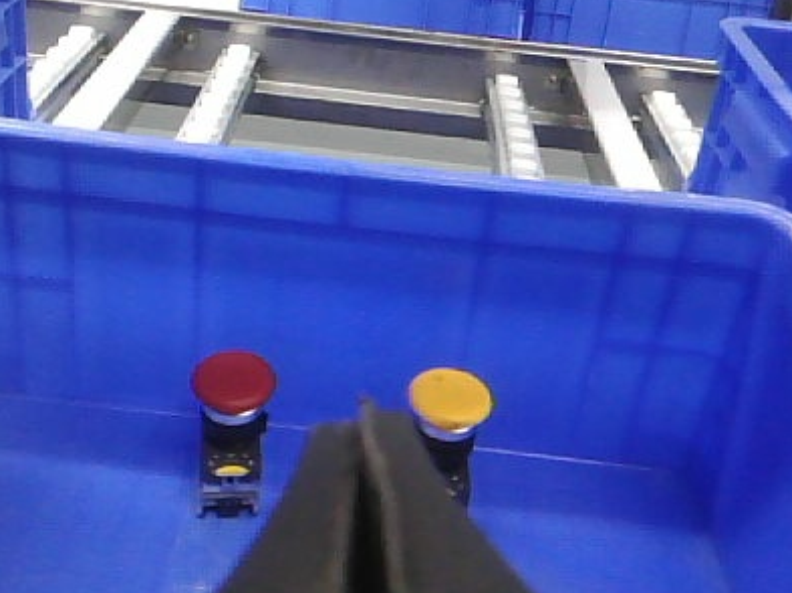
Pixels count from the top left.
Q: Estimate the yellow button at pixel (450, 396)'s real width, not how big it looks in the image. No need to be exact.
A: About 4 centimeters
Q: From where this photo was taken, how far away is the yellow button at pixel (450, 396)? No need to be exact.
A: About 44 centimeters
